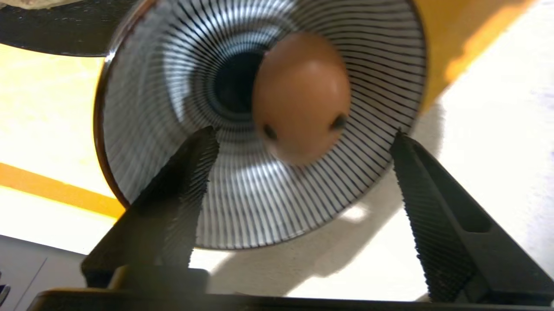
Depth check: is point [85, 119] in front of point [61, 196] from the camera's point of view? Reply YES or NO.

YES

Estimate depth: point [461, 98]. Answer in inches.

6.7 inches

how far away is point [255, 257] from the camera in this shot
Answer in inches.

9.6 inches

